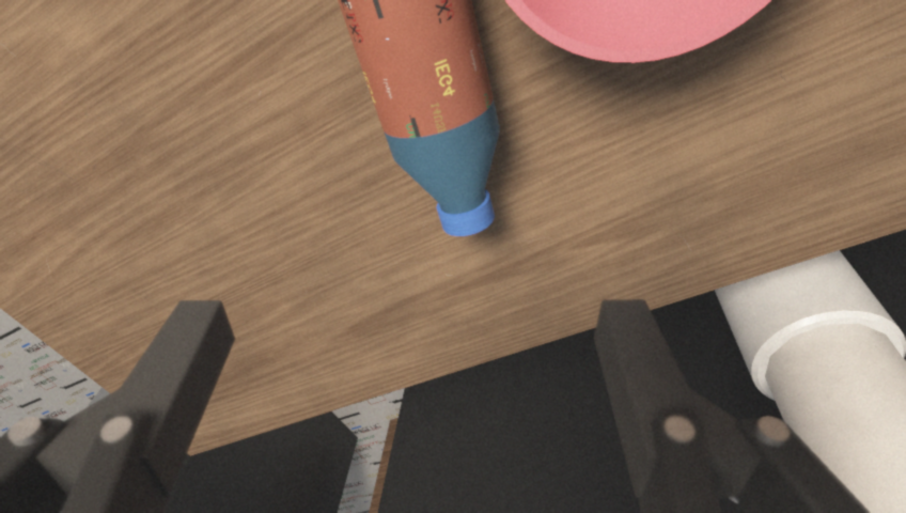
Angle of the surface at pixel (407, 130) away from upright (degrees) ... 69
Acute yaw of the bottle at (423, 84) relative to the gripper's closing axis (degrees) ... 76
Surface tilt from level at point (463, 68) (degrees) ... 48
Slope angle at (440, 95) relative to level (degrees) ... 20
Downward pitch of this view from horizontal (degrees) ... 53
